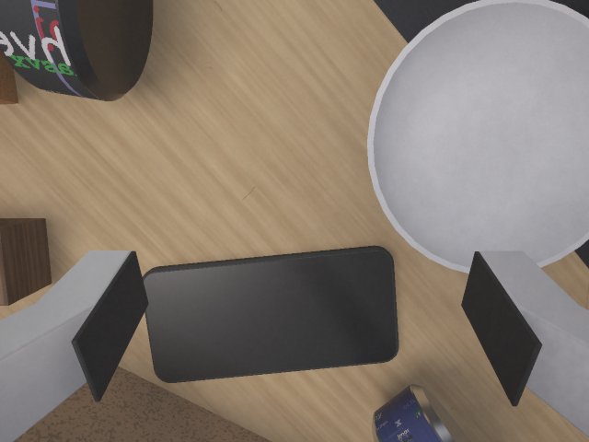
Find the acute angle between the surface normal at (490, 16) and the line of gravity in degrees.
60 deg.

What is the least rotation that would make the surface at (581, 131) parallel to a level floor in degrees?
42 deg.

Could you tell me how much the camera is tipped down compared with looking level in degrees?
82 deg.

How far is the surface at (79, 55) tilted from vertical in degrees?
27 deg.

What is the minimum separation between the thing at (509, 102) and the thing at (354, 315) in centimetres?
2.2 cm.

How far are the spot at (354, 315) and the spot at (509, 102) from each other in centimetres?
14.6 cm.

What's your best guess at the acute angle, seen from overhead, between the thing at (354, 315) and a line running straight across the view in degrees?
5 deg.

